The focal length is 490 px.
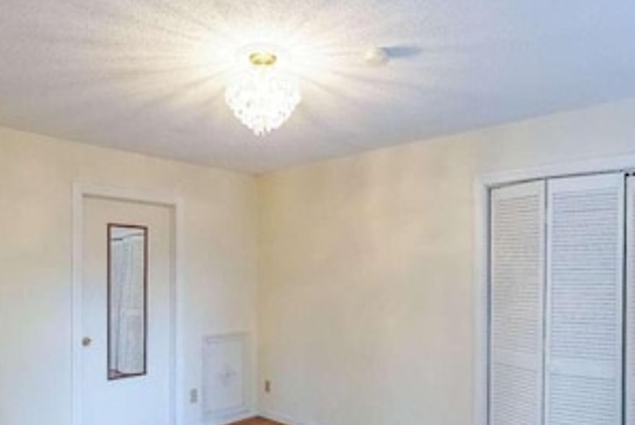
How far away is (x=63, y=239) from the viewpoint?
3411 mm

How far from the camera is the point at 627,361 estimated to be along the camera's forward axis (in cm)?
280

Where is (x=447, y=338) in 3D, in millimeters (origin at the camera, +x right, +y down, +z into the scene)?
(906, 931, 3489)

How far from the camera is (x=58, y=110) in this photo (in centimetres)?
290

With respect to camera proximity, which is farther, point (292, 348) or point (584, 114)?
point (292, 348)

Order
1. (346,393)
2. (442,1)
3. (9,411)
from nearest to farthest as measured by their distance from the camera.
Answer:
(442,1) < (9,411) < (346,393)

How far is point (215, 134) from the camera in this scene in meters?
3.44

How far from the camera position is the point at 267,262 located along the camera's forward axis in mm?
4792

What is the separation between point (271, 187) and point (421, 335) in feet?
6.81

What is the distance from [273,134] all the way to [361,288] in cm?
145

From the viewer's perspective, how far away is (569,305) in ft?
9.83

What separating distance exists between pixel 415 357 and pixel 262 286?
5.81ft

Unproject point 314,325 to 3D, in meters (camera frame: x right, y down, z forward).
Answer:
(-0.06, 1.06, 4.33)

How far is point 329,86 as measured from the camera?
2.66m

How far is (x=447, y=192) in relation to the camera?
362cm

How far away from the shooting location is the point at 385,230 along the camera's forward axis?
3.93m

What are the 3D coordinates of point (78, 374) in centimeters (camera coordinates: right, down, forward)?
(-180, 122, 335)

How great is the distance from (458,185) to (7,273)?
3153 millimetres

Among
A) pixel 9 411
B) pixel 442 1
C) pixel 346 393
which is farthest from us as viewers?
pixel 346 393

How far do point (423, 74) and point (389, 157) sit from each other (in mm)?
1462

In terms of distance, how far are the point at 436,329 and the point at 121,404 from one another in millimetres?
2567

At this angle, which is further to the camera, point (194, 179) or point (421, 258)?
point (194, 179)

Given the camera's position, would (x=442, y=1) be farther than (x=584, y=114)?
No
